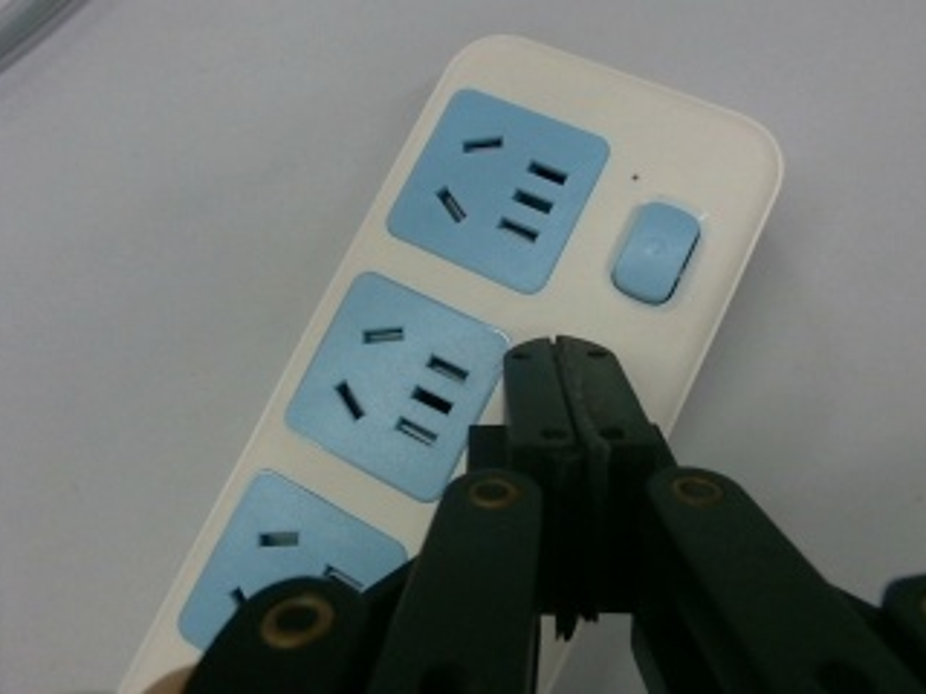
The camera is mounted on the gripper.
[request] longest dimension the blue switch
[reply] 18 millimetres.
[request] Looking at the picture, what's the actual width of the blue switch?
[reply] 12 millimetres.
